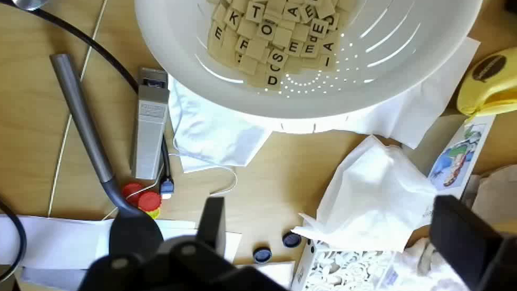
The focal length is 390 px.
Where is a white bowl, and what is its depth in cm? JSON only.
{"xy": [413, 16], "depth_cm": 34.9}
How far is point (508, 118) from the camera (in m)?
0.577
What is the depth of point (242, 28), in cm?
41.4
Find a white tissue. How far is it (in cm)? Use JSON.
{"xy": [378, 196], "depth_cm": 58.4}
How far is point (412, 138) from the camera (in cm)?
52.7
